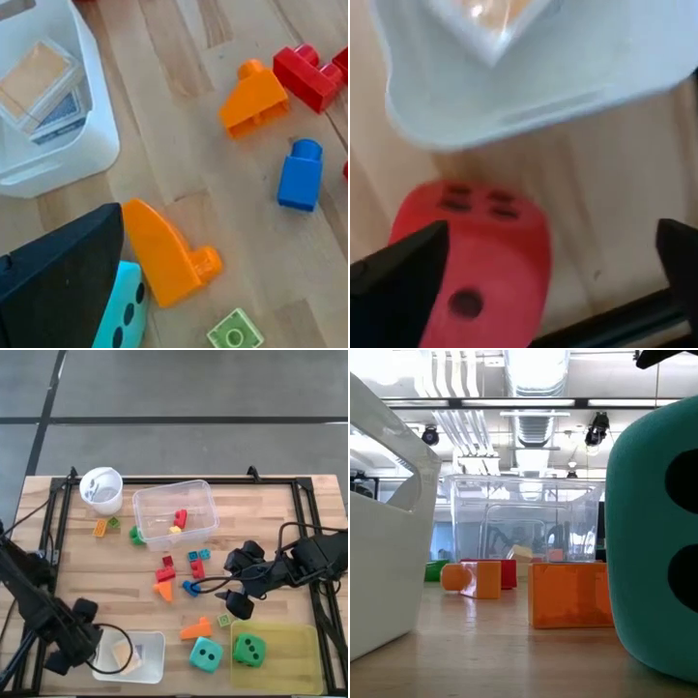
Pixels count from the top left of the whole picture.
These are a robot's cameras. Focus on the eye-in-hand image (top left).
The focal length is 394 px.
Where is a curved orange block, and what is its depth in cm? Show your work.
Pixel: (166, 252)
Opposite edges: (152, 207), (194, 291)
Apparent size = sqrt((194 - 152)^2 + (291 - 207)^2) = 94 px
Physical size: about 8.0 cm
Depth = focal length * physical size / apparent size = 394 * 8.0 / 94 = 33.5 cm
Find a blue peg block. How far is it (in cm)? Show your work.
Pixel: (298, 175)
Opposite edges: (294, 209), (308, 139)
Apparent size = sqrt((308 - 294)^2 + (209 - 139)^2) = 71 px
Physical size: about 6.2 cm
Depth = focal length * physical size / apparent size = 394 * 6.2 / 71 = 34.4 cm
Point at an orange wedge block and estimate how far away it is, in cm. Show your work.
Pixel: (254, 99)
Opposite edges: (218, 114), (279, 79)
Apparent size = sqrt((279 - 218)^2 + (114 - 79)^2) = 70 px
Physical size: about 6.4 cm
Depth = focal length * physical size / apparent size = 394 * 6.4 / 70 = 36.0 cm
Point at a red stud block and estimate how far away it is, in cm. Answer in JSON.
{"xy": [306, 72], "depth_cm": 35.6}
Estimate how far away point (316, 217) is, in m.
0.345
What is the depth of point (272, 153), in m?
0.370
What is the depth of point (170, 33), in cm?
43.5
